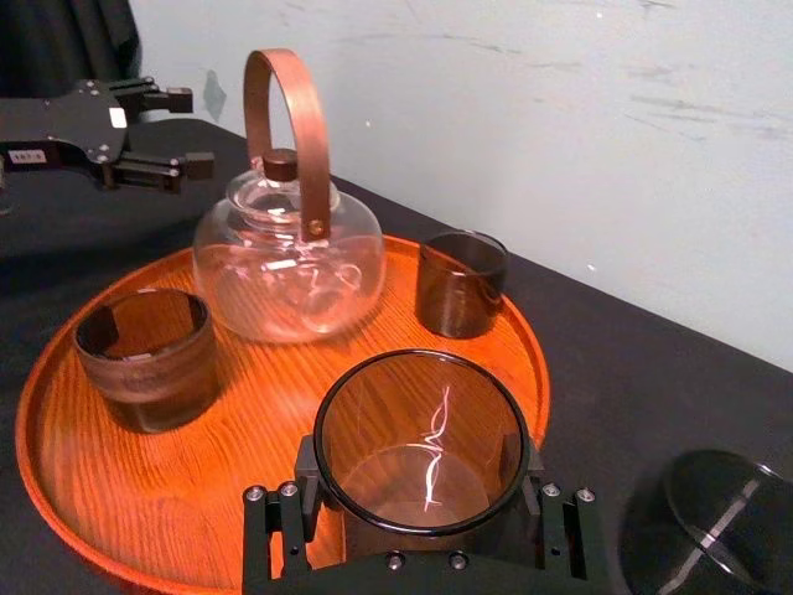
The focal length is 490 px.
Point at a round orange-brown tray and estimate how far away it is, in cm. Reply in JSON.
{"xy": [146, 507], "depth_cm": 24.7}
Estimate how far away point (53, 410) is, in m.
0.292
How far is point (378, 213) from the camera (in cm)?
55.2
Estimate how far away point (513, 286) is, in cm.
44.0
